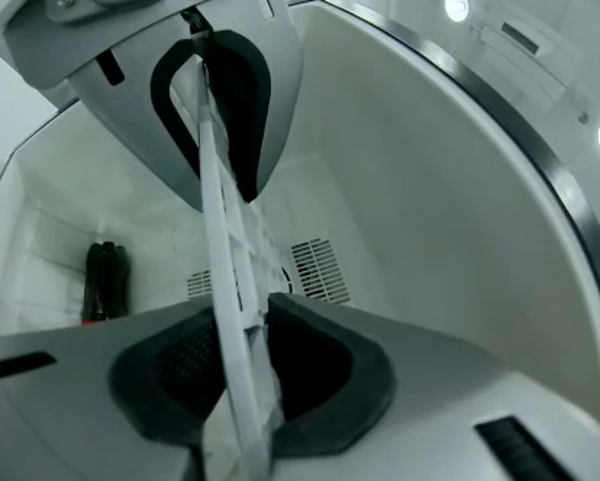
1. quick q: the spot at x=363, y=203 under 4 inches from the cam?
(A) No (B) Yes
A
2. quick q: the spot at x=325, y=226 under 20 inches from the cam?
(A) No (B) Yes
B
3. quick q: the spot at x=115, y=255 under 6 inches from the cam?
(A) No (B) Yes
A
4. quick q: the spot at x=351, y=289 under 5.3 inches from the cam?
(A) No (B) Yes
A
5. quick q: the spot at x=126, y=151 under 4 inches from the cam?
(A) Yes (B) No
B
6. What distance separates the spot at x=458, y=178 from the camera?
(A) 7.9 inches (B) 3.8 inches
B
